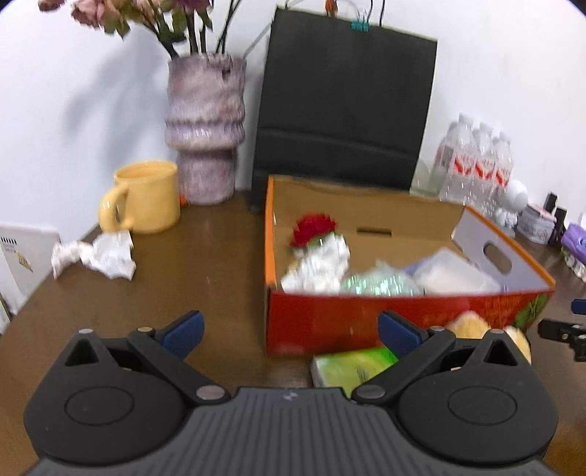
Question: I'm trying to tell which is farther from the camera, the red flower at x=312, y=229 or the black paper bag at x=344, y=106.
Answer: The black paper bag

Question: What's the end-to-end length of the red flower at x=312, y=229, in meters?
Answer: 0.050 meters

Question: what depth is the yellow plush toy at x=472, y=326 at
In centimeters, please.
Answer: 16.6 centimeters

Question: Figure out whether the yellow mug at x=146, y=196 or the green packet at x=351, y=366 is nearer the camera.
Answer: The green packet

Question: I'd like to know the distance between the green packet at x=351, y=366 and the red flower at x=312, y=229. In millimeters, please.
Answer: 168 millimeters

